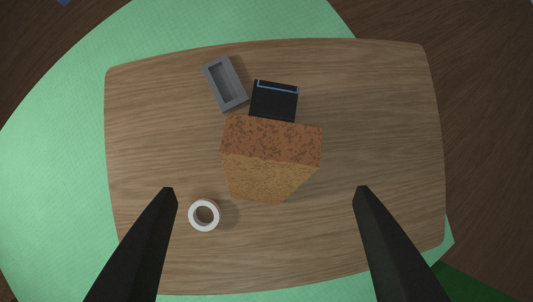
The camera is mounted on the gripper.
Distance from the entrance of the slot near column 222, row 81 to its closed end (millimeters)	10
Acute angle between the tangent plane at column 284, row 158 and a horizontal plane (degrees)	19
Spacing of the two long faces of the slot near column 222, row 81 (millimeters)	23
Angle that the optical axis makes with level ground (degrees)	87
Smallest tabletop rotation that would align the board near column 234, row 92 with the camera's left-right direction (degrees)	64
